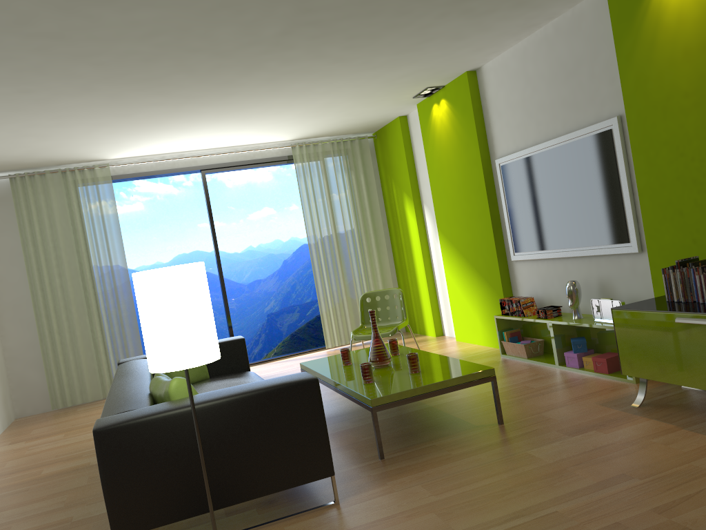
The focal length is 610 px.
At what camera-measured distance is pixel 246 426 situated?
2.77 meters

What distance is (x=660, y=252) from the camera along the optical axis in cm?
389

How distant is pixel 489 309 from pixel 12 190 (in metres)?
5.16

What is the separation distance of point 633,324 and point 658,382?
28.8 inches

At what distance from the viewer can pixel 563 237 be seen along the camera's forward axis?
4.87 metres

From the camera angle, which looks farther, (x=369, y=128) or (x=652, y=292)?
(x=369, y=128)

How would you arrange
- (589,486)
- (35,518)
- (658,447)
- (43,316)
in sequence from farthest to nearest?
1. (43,316)
2. (35,518)
3. (658,447)
4. (589,486)

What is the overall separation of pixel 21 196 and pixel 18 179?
18 cm

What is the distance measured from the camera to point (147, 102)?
4929mm

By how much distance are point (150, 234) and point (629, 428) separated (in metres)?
11.4

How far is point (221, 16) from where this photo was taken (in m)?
3.52

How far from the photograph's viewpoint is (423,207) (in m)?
7.19

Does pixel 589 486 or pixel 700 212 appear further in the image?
pixel 700 212

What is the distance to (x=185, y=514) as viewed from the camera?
269 centimetres

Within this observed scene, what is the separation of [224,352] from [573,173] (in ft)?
10.2

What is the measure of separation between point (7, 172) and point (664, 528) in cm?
681

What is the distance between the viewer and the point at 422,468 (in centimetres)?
320

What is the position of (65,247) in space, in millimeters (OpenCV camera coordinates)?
(-3147, -192, 6685)

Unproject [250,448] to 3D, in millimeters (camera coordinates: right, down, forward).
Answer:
(-464, 833, 2773)

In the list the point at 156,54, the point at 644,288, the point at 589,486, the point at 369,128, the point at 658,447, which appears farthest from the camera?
the point at 369,128

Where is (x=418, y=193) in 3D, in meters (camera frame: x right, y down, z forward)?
(0.77, -0.84, 7.22)

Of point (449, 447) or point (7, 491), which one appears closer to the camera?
point (449, 447)

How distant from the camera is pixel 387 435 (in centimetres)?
384
